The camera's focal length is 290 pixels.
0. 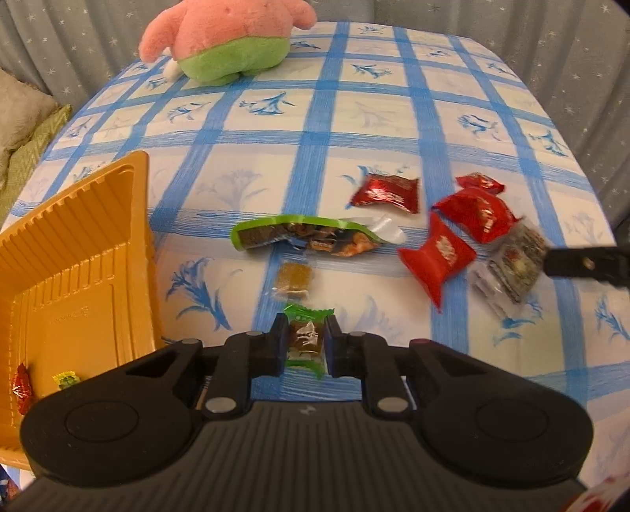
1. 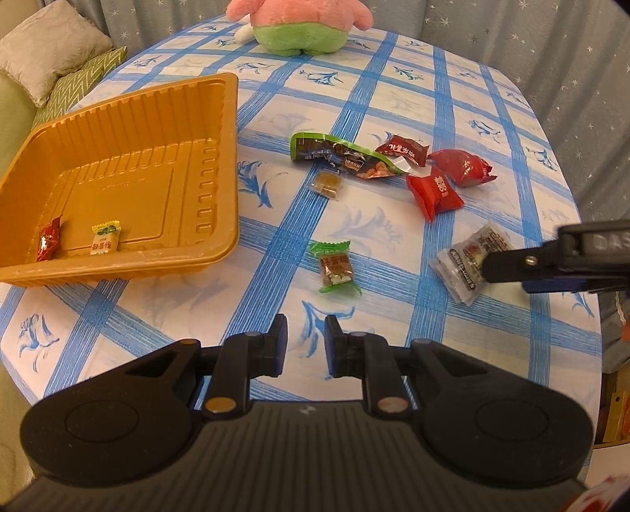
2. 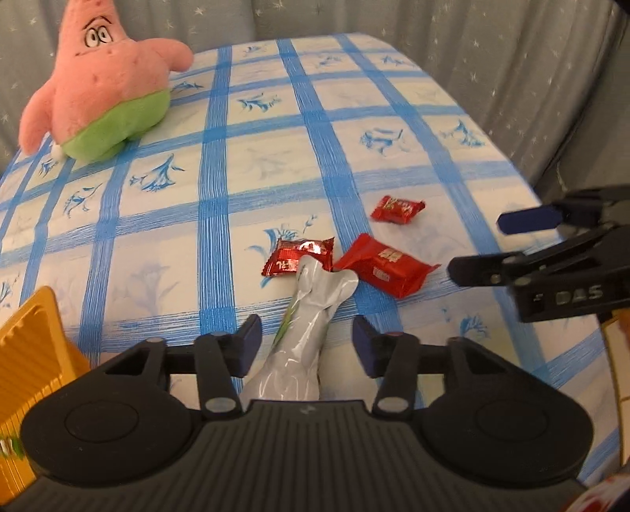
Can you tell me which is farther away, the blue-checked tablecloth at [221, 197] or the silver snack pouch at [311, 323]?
blue-checked tablecloth
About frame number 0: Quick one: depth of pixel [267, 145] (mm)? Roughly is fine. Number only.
275
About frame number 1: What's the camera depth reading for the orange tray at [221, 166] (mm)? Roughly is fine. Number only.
182
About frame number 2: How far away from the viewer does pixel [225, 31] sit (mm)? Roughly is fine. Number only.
448
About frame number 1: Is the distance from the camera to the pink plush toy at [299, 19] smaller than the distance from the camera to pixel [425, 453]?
nope
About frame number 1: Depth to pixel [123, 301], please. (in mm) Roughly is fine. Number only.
193
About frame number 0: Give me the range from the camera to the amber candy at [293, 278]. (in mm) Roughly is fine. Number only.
190
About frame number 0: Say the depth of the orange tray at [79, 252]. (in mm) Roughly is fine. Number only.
212
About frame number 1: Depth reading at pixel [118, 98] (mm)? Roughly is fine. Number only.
234
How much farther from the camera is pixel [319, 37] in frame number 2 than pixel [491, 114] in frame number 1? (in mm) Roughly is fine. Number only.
121
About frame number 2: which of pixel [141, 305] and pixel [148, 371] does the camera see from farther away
pixel [141, 305]
